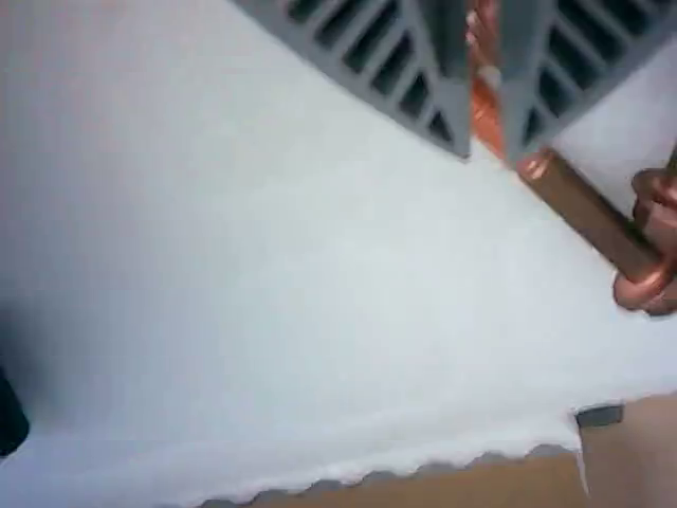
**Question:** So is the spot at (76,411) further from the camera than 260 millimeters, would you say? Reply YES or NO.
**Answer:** NO

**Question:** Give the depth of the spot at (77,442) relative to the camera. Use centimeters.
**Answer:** The spot at (77,442) is at a depth of 19.0 centimeters.

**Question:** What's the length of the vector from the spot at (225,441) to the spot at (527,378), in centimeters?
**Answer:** Between the spot at (225,441) and the spot at (527,378), the distance is 12.1 centimeters.

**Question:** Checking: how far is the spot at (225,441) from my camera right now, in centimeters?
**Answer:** Along the camera's viewing axis, the spot at (225,441) is 18.8 centimeters out.

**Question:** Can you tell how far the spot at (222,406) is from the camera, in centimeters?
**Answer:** The spot at (222,406) is at a depth of 19.3 centimeters.

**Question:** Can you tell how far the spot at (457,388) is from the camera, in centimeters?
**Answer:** From where the picture was taken, the spot at (457,388) is about 19.0 centimeters away.

